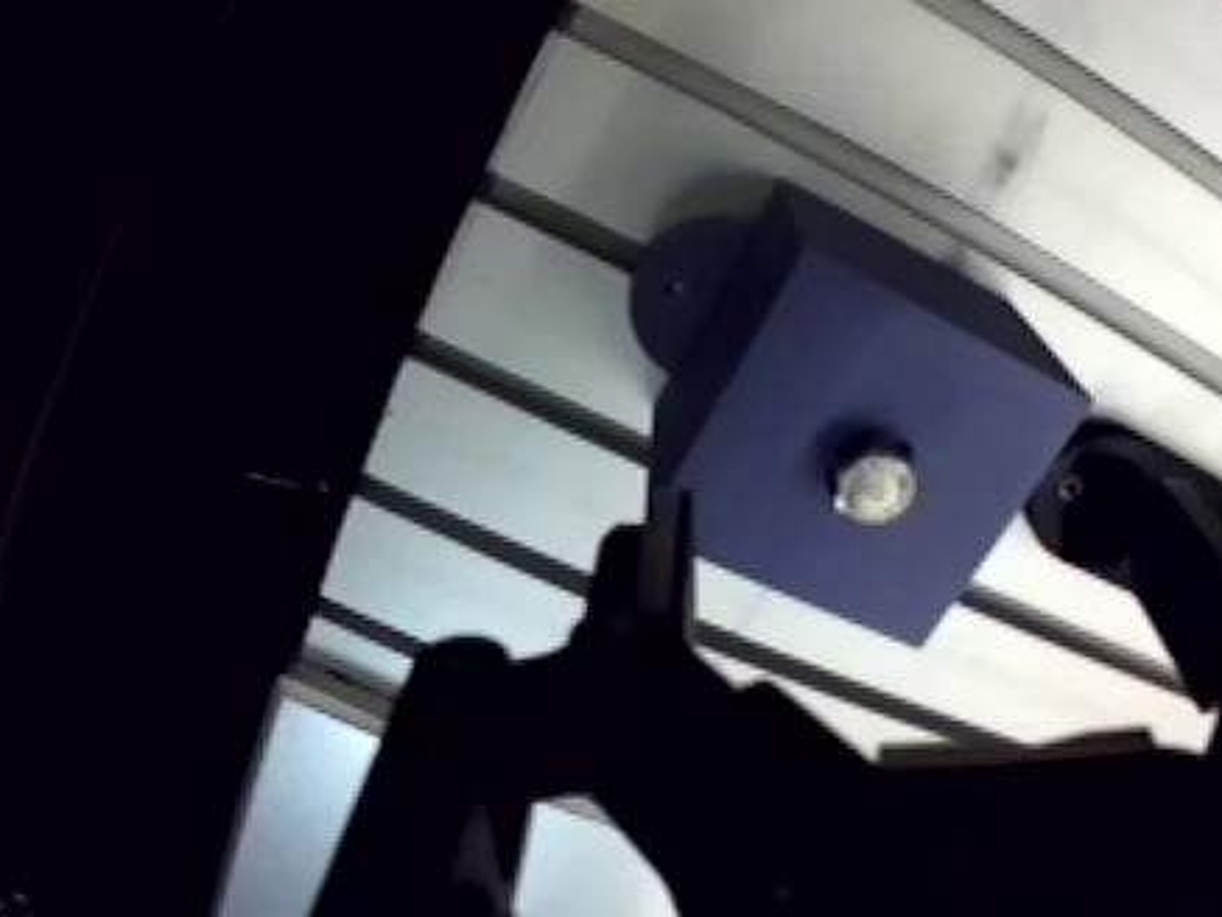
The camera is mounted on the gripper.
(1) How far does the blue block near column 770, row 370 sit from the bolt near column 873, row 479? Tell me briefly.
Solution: ~3.3 cm
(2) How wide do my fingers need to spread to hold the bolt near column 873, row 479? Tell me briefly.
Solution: Close to 1.7 cm.
